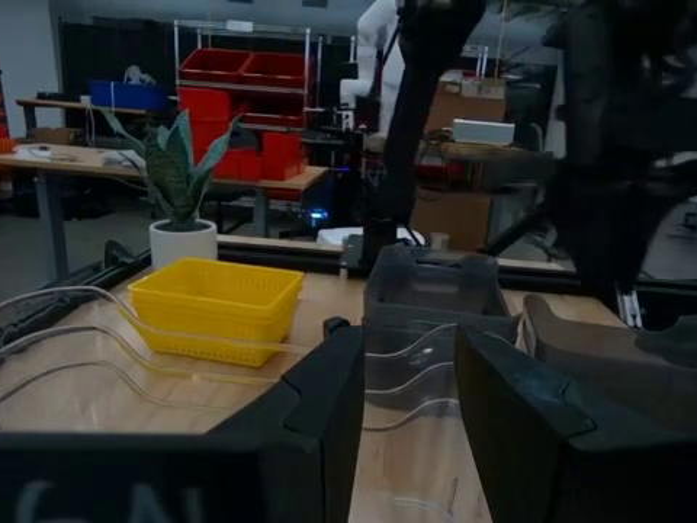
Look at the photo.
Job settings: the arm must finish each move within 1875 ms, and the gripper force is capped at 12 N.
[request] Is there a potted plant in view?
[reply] Yes, in a white pot.
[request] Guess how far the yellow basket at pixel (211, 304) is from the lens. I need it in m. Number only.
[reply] 0.47
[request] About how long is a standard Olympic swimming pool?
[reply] 50 metres
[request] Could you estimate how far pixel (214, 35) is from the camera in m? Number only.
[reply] 4.13
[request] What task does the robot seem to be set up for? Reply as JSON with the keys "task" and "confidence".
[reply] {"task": "handling thin, flexible tubes or cables on a tabletop with containers", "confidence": "low"}
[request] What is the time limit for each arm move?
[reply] Each arm move must finish within 1875 ms.
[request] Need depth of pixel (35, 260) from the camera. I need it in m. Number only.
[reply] 3.13
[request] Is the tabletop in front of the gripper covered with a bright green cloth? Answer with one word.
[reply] No
